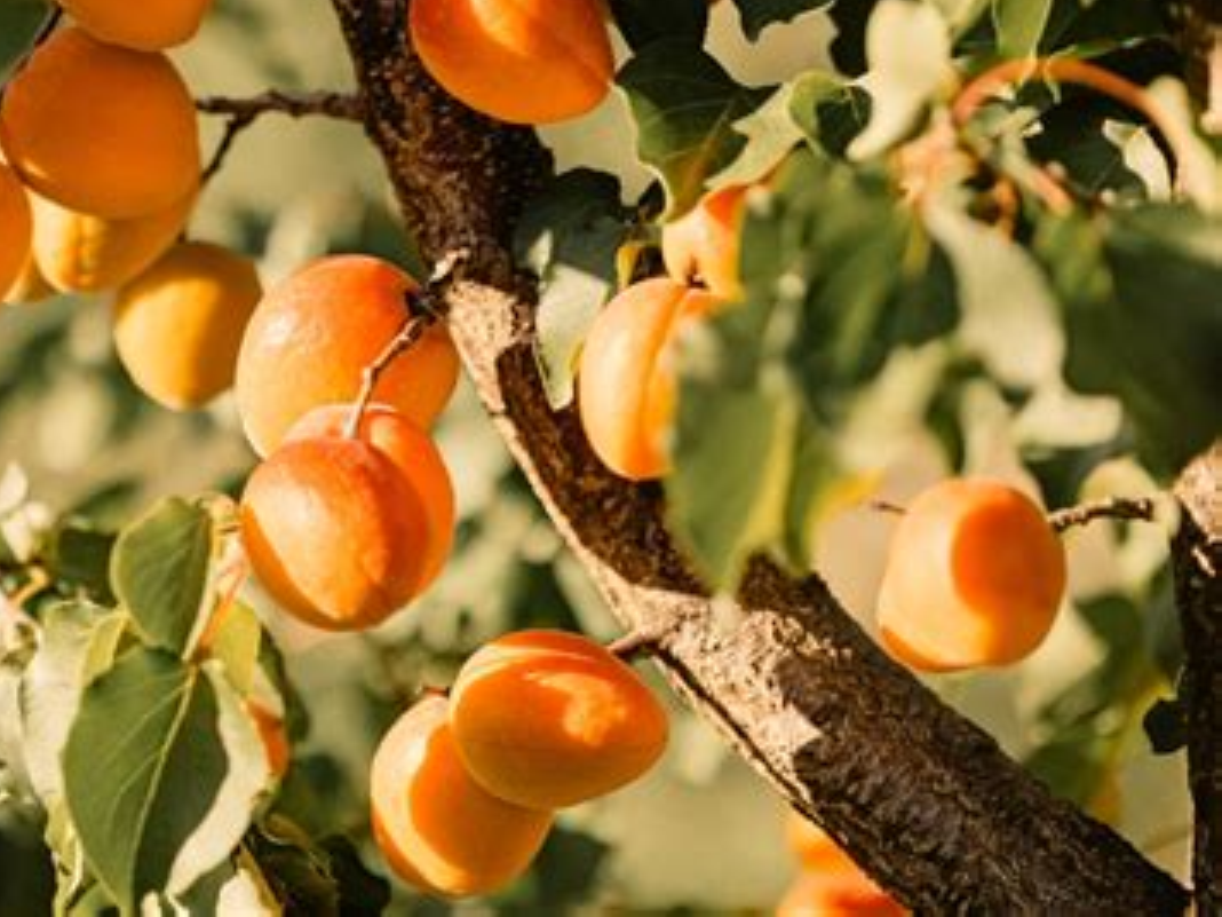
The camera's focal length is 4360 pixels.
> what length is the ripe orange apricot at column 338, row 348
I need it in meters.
I'd say 0.046 meters.
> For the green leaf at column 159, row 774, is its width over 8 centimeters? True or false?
false
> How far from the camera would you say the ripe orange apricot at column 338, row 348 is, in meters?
Around 0.945 meters.
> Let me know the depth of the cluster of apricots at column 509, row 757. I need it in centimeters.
Around 91.2 centimeters.
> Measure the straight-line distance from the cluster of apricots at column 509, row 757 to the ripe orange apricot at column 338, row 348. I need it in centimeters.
Roughly 9.9 centimeters in a straight line.
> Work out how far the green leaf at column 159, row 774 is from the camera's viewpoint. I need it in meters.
The green leaf at column 159, row 774 sits about 0.917 meters away.
